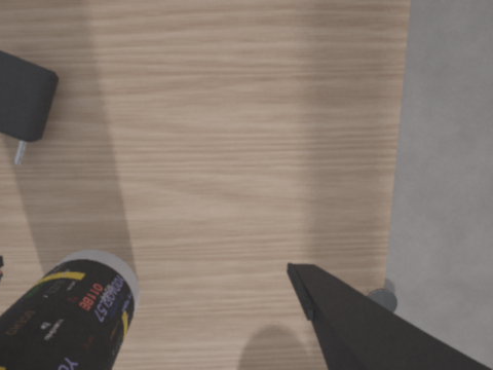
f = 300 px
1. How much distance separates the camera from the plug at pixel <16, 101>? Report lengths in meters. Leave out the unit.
0.158
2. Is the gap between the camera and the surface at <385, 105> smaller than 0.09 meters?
no
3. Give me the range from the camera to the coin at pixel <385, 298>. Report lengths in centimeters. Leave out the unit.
22.6
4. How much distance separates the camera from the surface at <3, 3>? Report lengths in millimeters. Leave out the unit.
164
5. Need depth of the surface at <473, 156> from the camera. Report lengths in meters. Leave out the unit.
0.217
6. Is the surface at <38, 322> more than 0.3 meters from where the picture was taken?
no
